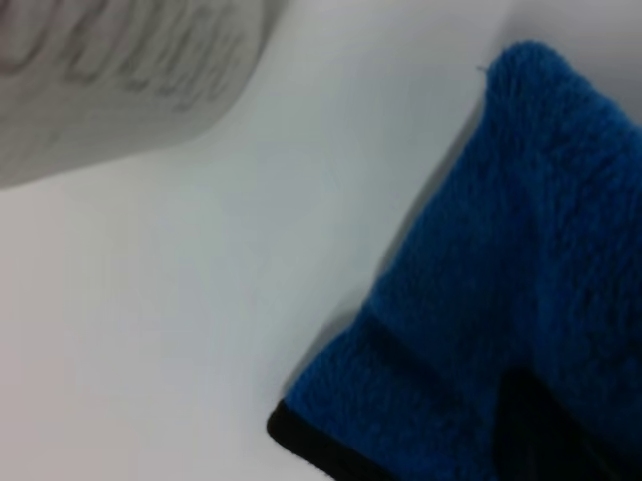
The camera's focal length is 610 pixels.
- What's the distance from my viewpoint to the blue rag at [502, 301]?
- 12.4 cm
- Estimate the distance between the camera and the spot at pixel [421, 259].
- 12.8 cm
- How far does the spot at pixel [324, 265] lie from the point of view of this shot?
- 14.2 cm
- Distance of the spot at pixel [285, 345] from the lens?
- 14.6 cm
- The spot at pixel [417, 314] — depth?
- 12.9 cm
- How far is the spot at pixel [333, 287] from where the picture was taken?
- 14.2 cm
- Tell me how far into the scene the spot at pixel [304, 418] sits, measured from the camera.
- 13.6 cm
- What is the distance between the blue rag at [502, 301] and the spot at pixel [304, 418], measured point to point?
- 5.0 cm
